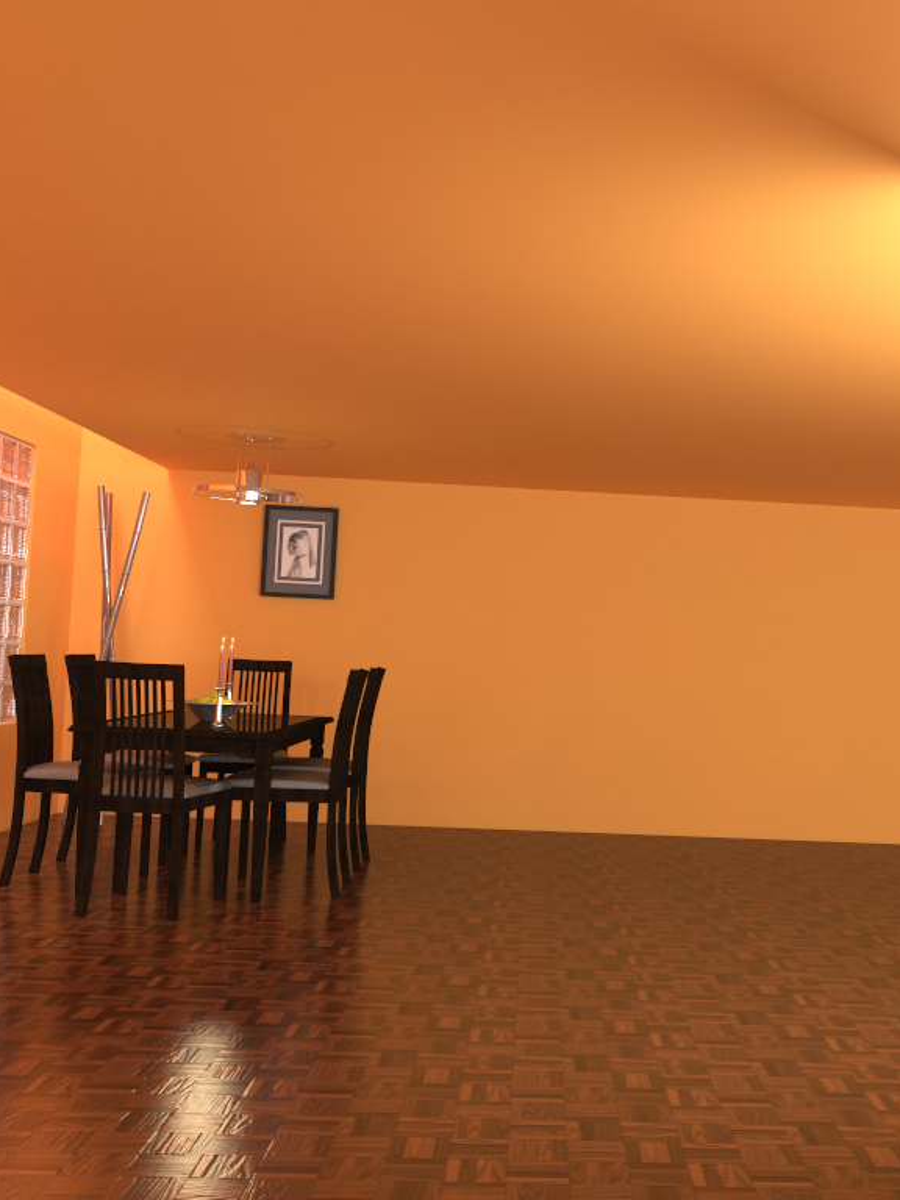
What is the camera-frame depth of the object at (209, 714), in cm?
523.7
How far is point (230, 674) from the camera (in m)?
5.499
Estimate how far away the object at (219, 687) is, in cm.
498.7
